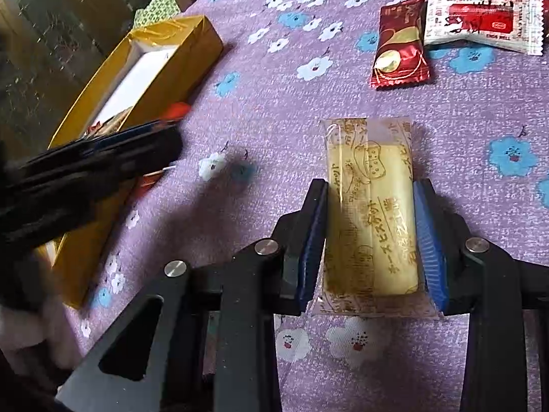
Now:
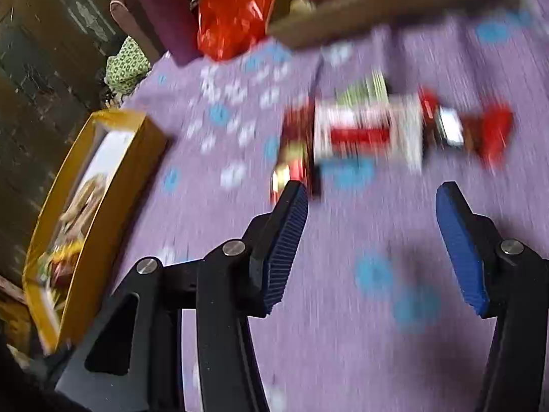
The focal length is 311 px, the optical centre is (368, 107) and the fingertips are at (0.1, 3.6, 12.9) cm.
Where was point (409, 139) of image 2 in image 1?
[531, 28]
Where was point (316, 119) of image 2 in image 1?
[428, 7]
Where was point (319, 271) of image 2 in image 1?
[441, 154]
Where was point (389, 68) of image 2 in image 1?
out of view
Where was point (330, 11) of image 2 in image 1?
out of view
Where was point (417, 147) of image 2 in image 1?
[539, 36]
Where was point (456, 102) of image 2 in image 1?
out of view
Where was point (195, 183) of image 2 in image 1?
[261, 82]
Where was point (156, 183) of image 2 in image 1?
[206, 88]
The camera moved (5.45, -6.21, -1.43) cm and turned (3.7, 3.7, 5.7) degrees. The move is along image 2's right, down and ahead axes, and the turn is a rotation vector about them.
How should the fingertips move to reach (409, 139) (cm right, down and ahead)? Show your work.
Same point in image 1: (531, 28)
Lens distortion: too large to triangulate
Estimated depth: about 17.7 cm
Right of the camera = (x - centre x) * depth / focal length = (409 - 368) * 17.7 / 311 = 2.3 cm
Down from the camera = (y - centre y) * depth / focal length = (139 - 107) * 17.7 / 311 = 1.8 cm
From the fingertips = (right, down, depth) - fingertips = (2.3, 1.8, 17.7) - (0.1, 3.6, 12.9) = (2.2, -1.8, 4.8) cm
Between the fingers? no
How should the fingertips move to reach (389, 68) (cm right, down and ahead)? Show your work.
Same point in image 1: out of view, so can't triangulate
Estimated depth: about 23.1 cm
Right of the camera = (x - centre x) * depth / focal length = (389 - 368) * 23.1 / 311 = 1.6 cm
Down from the camera = (y - centre y) * depth / focal length = (68 - 107) * 23.1 / 311 = -2.9 cm
From the fingertips = (right, down, depth) - fingertips = (1.6, -2.9, 23.1) - (0.1, 3.6, 12.9) = (1.5, -6.5, 10.2) cm
Between the fingers? no
